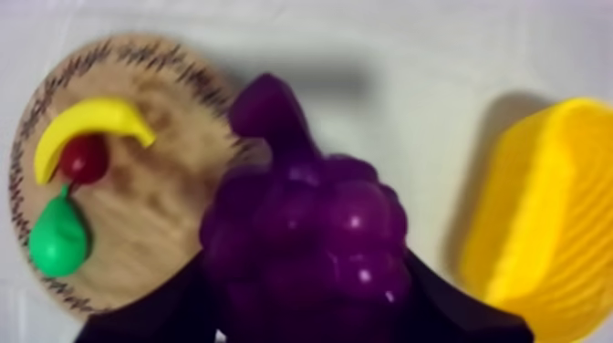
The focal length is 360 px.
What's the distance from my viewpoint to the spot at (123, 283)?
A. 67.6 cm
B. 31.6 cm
B
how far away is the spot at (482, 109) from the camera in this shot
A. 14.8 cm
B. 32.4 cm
B
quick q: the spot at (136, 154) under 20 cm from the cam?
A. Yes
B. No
B
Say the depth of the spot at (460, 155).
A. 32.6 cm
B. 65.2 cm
A
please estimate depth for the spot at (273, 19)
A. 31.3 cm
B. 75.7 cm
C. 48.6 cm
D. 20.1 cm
A
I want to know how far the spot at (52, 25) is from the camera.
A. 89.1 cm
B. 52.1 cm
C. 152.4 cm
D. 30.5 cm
D
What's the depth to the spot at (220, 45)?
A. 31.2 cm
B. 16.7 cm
A
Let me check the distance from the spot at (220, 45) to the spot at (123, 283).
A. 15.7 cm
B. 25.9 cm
B
